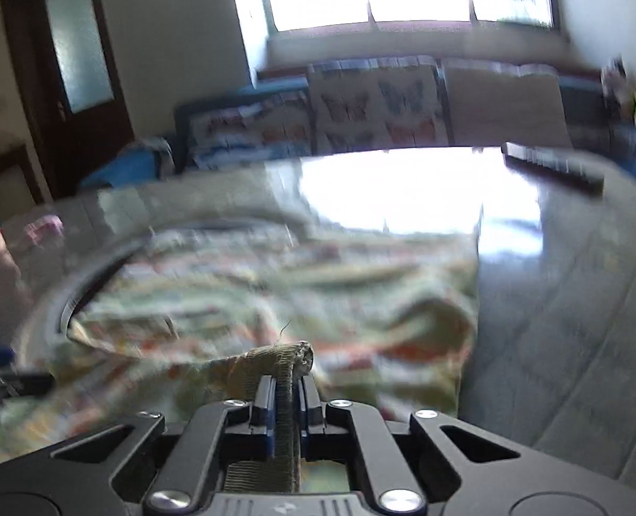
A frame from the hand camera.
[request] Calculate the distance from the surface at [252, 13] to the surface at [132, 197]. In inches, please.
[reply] 78.3
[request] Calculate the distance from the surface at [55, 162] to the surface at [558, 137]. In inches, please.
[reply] 123.5
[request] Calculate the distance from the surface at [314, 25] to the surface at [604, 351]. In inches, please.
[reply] 109.0
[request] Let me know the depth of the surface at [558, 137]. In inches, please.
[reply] 60.2
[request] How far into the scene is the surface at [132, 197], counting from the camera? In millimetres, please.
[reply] 606
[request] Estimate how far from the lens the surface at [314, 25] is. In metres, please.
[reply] 2.393
